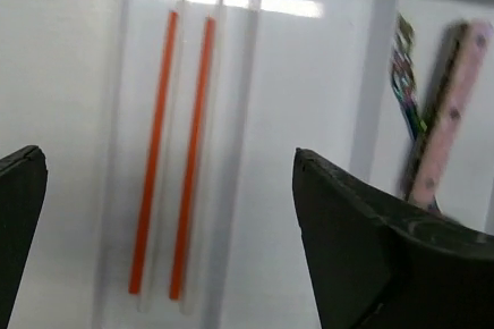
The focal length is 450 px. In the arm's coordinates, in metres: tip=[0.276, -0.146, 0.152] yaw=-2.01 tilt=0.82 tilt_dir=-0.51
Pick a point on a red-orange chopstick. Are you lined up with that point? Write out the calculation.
Red-orange chopstick: pixel (167, 57)
Where the gripper would land if lowered straight down: (160, 119)
Error right in the picture ≈ 0.005 m
Error up in the picture ≈ 0.040 m
Picture right, in the arm's axes = (cos(yaw), sin(yaw)) = (cos(-2.01), sin(-2.01)) = (-0.425, -0.905)
Picture up, in the arm's axes = (-sin(yaw), cos(yaw)) = (0.905, -0.425)
Move = error right * picture right + error up * picture up = 0.005 * (-0.425, -0.905) + 0.040 * (0.905, -0.425) = (0.034, -0.022) m
Goal = tip + move = (0.276, -0.146) + (0.034, -0.022) = (0.310, -0.168) m
Distance to move = sqrt(0.034^2 + (-0.022)^2) = 0.040 m
Lined up (within 0.02 m)? 0.040 >= 0.02, so no
